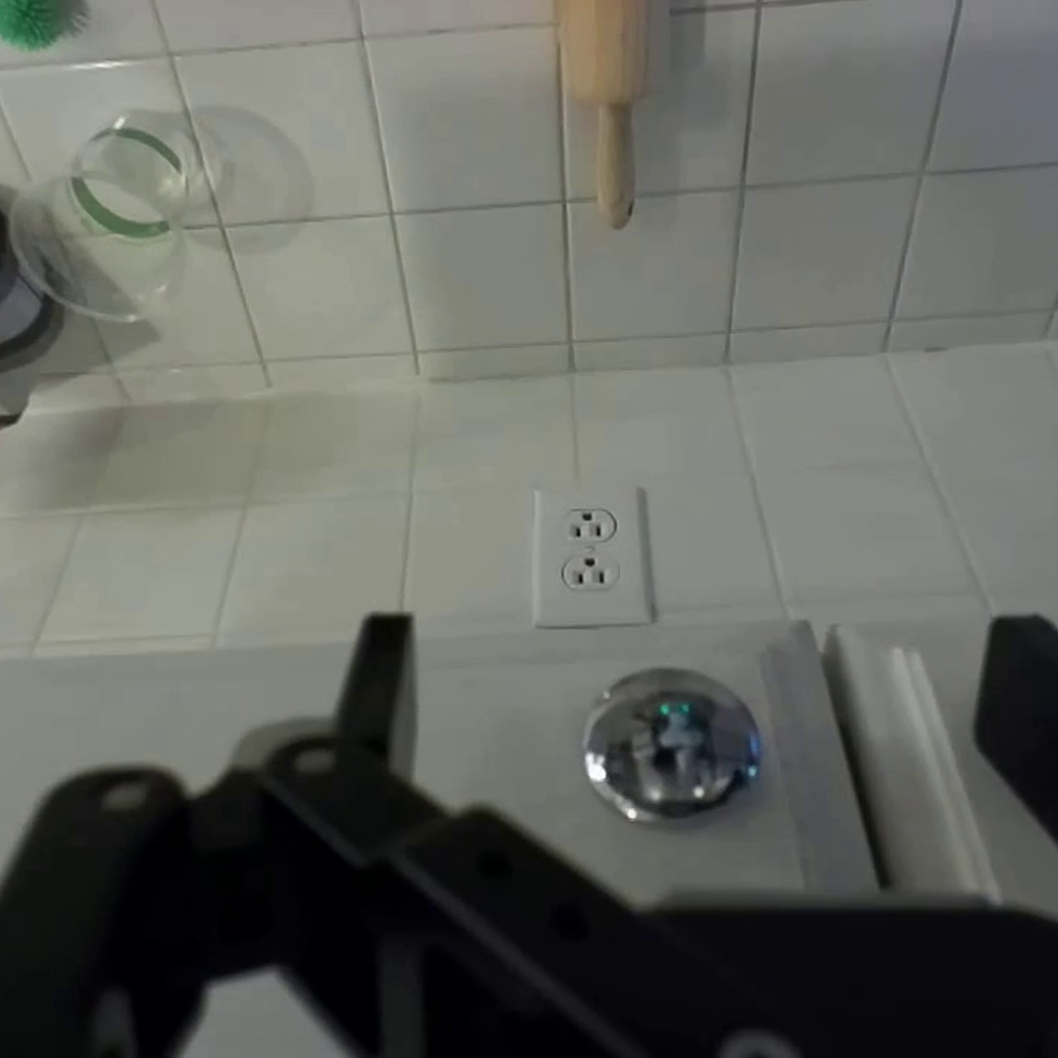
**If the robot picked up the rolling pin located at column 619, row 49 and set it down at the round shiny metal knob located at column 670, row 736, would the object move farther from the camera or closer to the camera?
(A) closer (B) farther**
(A) closer

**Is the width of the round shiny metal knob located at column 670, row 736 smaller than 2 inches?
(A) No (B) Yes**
(B) Yes

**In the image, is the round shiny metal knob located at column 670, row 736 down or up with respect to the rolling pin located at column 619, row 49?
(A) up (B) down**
(B) down

